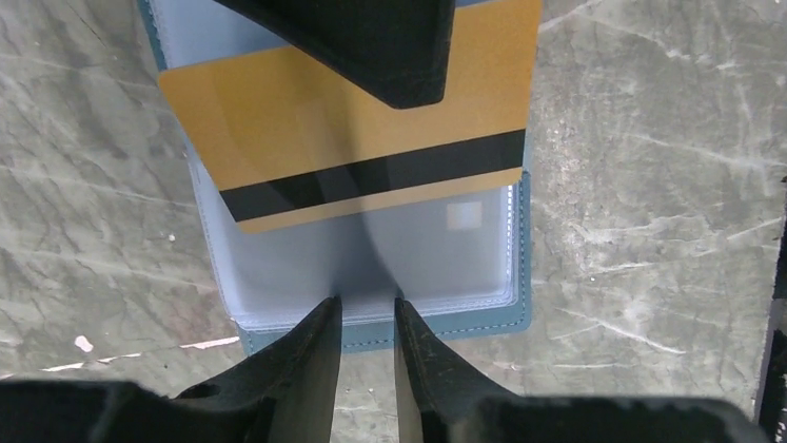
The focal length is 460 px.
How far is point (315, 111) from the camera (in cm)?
11.0
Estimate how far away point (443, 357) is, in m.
0.094
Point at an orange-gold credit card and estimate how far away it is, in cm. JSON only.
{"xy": [313, 155], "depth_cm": 12.0}
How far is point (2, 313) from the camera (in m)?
0.168
